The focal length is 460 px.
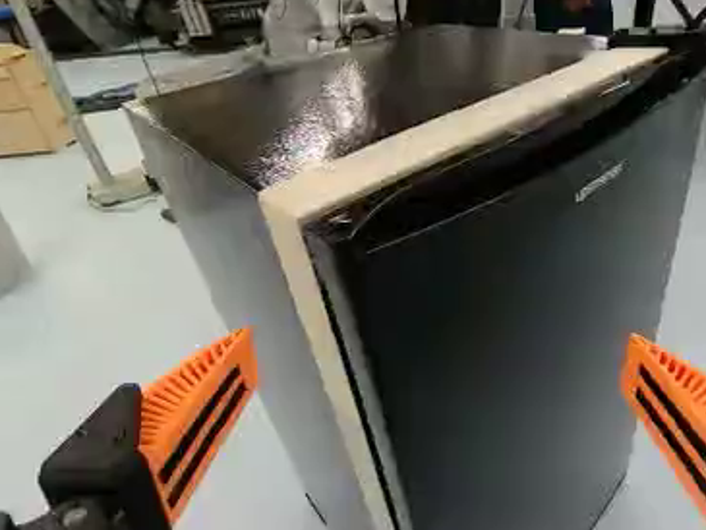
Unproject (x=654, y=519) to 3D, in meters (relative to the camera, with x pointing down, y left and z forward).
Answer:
(0.475, -0.555, 0.788)

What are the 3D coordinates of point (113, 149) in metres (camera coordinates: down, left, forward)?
(-0.762, 1.528, 3.338)

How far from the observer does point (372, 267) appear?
24.7cm

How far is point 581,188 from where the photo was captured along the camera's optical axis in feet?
1.093

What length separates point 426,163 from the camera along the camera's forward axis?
0.919 feet

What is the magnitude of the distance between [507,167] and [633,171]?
0.582 ft

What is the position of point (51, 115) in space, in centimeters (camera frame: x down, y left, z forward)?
(-97.9, 190.7, 335.0)

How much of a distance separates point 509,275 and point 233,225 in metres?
0.212

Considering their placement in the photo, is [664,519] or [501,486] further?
[664,519]

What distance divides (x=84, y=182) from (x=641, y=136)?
10.124 ft

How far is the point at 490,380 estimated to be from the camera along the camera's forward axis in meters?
0.368

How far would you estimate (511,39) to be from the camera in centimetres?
53.5

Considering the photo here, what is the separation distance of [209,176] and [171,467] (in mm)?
260

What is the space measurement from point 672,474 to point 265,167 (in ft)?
3.256

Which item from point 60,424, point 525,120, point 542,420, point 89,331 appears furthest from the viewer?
point 89,331

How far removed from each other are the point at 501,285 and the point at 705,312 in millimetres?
1184

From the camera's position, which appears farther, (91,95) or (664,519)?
(91,95)

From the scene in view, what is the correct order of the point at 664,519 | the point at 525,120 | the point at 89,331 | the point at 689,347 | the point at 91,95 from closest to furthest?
the point at 525,120, the point at 664,519, the point at 689,347, the point at 89,331, the point at 91,95

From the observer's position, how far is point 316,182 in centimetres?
28.3

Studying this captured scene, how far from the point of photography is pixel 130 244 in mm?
2149

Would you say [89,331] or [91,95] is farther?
[91,95]

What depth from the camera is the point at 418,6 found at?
2692mm

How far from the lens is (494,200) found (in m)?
0.280
